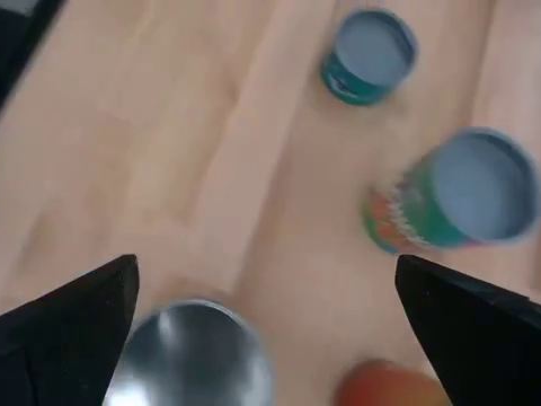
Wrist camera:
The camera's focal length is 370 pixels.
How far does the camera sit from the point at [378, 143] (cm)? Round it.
Approximately 29 cm.
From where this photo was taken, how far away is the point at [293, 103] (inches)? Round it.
Looks like 11 in.
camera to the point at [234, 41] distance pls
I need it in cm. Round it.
28 cm from the camera.
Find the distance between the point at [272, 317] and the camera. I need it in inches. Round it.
Roughly 10 in from the viewpoint.
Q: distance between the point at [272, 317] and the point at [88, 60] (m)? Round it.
That's roughly 0.23 m.
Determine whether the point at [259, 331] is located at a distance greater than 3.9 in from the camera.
yes
